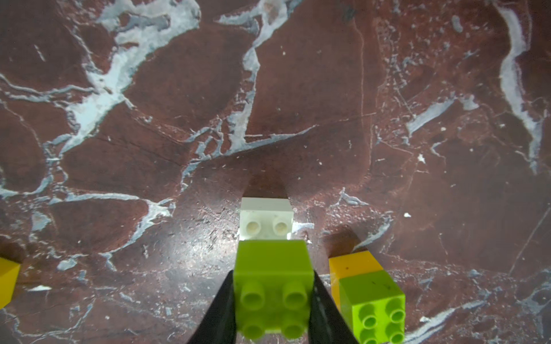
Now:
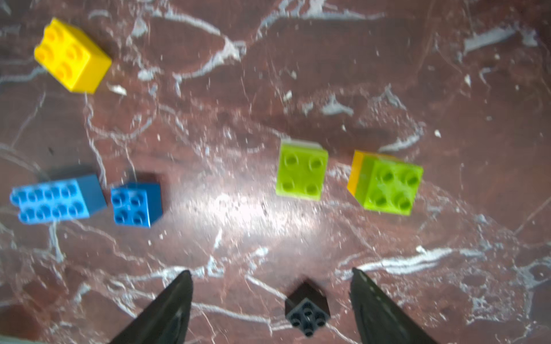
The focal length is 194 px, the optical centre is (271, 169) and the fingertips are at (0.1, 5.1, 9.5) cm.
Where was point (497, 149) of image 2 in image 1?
[469, 209]
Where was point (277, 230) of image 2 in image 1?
out of view
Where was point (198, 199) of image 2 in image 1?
out of view
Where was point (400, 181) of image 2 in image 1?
[386, 314]
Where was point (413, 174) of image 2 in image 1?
[398, 309]
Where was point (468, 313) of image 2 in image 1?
out of view
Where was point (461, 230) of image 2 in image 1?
[457, 289]
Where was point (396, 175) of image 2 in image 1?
[379, 310]
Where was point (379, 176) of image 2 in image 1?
[362, 320]
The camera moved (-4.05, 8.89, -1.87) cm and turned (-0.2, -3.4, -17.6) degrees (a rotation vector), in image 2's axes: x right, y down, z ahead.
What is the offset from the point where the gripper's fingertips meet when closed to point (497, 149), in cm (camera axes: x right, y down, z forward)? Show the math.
Match in image 1: (469, 209)
Lens distortion: small
Without the rotation = (469, 209) rotated by (0.2, 3.4, 17.6) degrees = (470, 274)
Disparity in y = 274 - 149 = 125 px
Pixels from centre = 274 - 169 = 105 px
Depth = (focal length * move down - pixels from centre * move ahead) / disparity = (194 * 8.89 - 105 * (-1.87)) / 125 = (1724.66 - (-196.35)) / 125 = 1921.01 / 125 = 15.4 cm
Right of the camera: about 18.1 cm
Down from the camera: about -1.4 cm
From the fingertips = (right, down, depth) - fingertips = (18.1, -1.4, 15.4) - (0.1, 5.1, 9.5) = (18.0, -6.5, 5.9) cm
Would the fingertips close on that exact spot? no
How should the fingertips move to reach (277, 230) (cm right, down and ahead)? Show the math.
Match in image 1: out of view, so can't triangulate
Depth: about 18.6 cm
Right of the camera: about 0.6 cm
Down from the camera: about 5.5 cm
From the fingertips = (right, down, depth) - fingertips = (0.6, 5.5, 18.6) - (0.1, 5.1, 9.5) = (0.5, 0.4, 9.1) cm
Would the fingertips close on that exact spot? no
